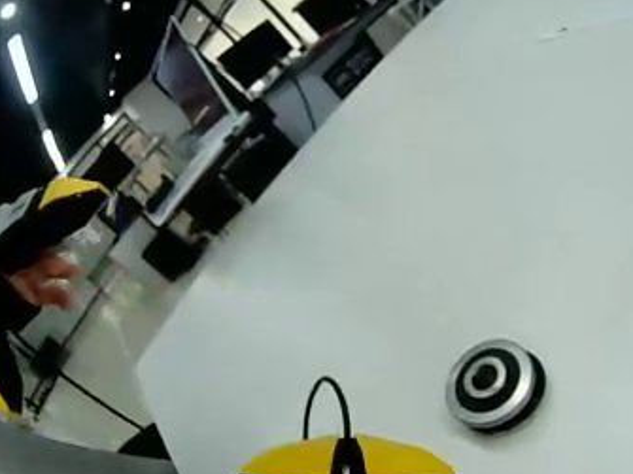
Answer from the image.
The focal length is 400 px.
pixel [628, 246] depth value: 0.153 m.
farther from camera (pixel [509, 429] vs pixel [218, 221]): Pixel [218, 221].
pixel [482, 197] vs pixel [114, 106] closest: Pixel [482, 197].
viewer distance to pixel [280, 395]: 0.268 m.
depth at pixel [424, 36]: 0.749 m.
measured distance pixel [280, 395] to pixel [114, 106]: 5.928 m.
